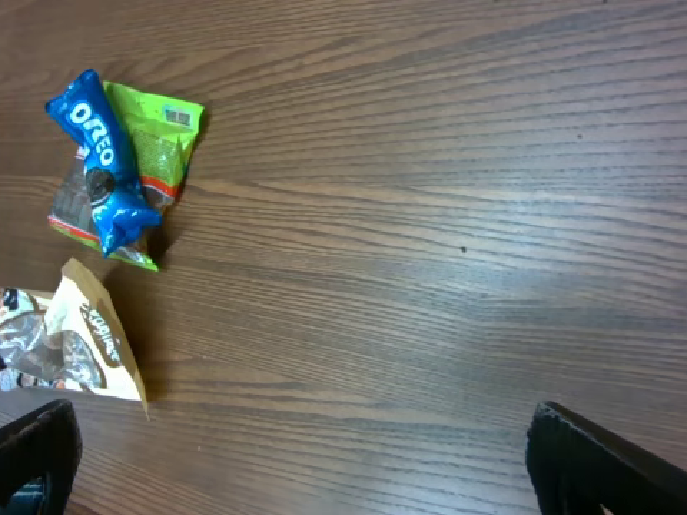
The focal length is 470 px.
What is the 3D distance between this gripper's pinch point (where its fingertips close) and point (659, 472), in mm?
59

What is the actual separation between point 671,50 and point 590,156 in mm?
76

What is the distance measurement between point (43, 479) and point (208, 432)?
1.186 ft

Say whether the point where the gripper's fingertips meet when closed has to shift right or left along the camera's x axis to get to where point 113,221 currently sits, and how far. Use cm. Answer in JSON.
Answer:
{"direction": "left", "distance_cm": 18.1}

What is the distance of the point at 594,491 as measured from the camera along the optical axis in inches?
3.12

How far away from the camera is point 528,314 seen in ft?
1.072

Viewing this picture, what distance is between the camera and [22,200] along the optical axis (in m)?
0.510

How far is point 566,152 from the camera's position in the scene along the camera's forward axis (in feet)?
1.057

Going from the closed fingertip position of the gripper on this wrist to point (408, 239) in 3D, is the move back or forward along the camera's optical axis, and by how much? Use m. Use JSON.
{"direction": "forward", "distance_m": 0.262}

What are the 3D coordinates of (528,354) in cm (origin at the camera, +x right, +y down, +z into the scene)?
(12.4, 6.5, 32.6)

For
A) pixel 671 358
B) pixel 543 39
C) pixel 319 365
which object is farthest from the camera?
pixel 319 365

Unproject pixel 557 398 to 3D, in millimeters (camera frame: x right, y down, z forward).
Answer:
(140, 93, 319)

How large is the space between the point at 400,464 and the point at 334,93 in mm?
295

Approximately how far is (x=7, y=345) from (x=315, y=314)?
29.8cm

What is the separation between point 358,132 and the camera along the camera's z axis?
1.221 feet

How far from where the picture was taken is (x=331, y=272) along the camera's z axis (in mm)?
376

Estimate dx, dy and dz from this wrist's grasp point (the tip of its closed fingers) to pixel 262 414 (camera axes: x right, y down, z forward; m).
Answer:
(-0.061, 0.100, 0.299)

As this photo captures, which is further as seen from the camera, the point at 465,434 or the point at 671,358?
the point at 465,434

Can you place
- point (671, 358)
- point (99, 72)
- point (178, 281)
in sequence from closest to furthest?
1. point (671, 358)
2. point (178, 281)
3. point (99, 72)

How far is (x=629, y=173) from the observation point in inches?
12.20

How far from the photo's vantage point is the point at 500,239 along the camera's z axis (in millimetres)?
334

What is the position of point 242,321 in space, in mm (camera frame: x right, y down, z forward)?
(-90, 56, 403)

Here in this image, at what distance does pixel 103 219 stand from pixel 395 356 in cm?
26.0

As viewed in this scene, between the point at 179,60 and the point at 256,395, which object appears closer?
the point at 256,395

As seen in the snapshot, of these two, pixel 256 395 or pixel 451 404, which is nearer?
pixel 451 404

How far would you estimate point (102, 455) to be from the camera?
1.498 ft

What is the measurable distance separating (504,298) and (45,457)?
30.2cm
